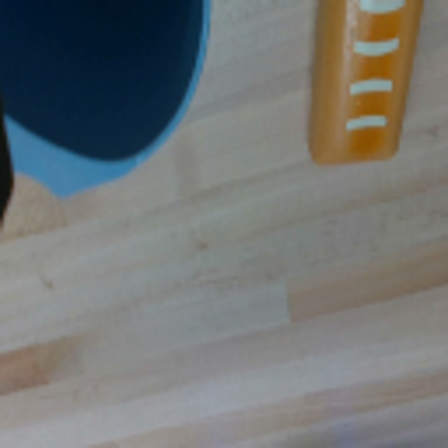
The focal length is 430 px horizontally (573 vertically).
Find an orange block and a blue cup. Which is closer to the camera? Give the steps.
Orange block: at (362, 71), depth ≈ 21.2 cm
Blue cup: at (96, 78), depth ≈ 15.5 cm
Compare the depths: 15.5 < 21.2
Answer: blue cup
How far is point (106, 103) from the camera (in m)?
0.147
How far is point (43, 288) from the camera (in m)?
0.303
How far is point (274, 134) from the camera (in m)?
0.255
